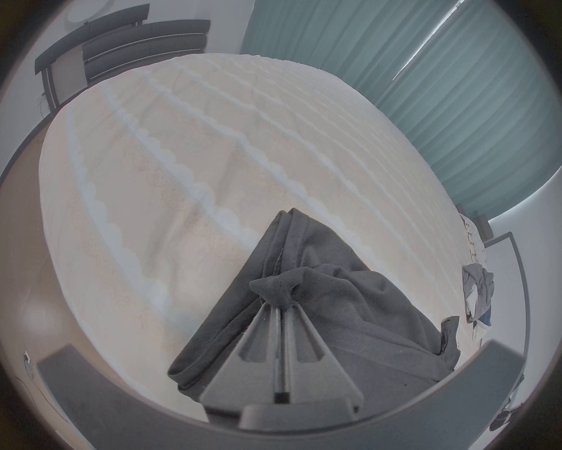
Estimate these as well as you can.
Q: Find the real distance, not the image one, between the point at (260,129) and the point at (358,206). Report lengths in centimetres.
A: Roughly 16.7 centimetres
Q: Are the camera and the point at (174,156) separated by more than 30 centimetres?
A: No
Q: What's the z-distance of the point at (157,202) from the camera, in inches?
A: Roughly 4.0 inches
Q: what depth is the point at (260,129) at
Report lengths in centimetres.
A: Roughly 18.0 centimetres
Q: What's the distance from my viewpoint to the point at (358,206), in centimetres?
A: Roughly 19.2 centimetres
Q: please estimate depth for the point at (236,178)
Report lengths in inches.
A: Roughly 5.4 inches
